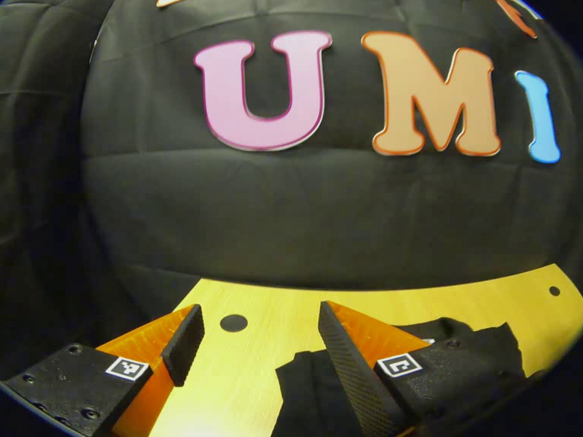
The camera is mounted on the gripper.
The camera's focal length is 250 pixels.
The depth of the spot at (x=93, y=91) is 44.6 centimeters.
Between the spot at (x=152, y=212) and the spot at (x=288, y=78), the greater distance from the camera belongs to the spot at (x=152, y=212).
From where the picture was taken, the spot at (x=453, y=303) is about 41.4 centimeters away.
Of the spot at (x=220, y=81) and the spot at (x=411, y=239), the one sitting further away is the spot at (x=411, y=239).
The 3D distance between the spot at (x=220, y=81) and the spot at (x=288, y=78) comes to 15.1 centimeters.
